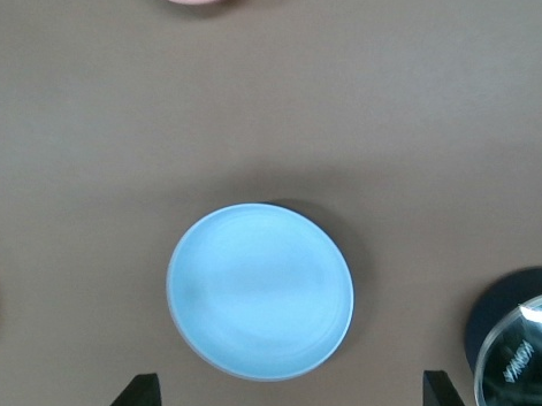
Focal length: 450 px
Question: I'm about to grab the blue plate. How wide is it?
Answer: 19.8 cm

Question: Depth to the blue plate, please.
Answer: 49.1 cm

